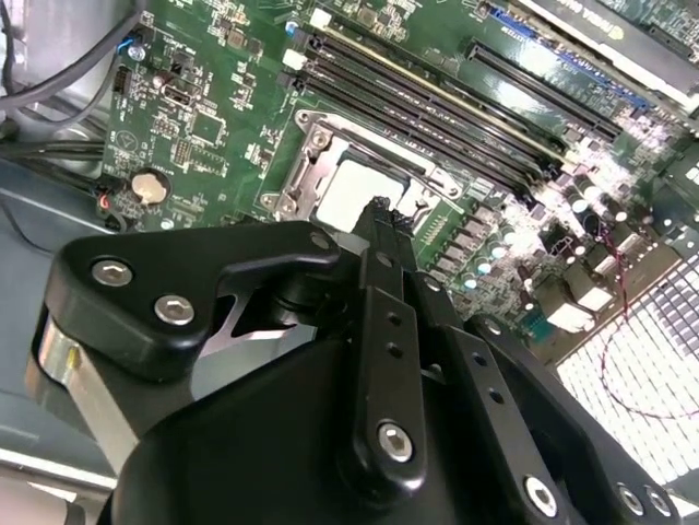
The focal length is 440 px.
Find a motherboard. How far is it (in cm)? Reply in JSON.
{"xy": [518, 126], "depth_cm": 22.3}
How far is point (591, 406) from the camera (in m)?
0.245
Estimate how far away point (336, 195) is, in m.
0.247
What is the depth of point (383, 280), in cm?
11.0
